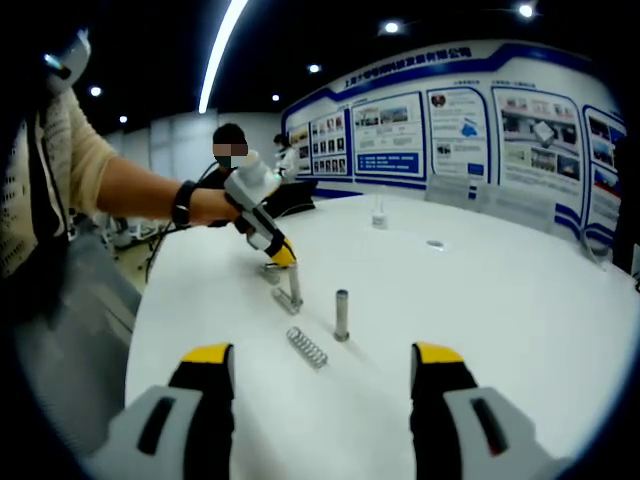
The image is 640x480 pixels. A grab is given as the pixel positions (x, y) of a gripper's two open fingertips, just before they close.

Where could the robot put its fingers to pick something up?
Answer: [[286, 326], [333, 373]]

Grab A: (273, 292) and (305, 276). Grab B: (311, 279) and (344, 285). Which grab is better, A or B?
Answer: A

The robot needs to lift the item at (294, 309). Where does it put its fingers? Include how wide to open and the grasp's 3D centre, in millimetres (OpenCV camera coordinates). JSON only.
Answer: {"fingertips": [[280, 283], [309, 291]], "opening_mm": 46, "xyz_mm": [-36, 50, 258]}

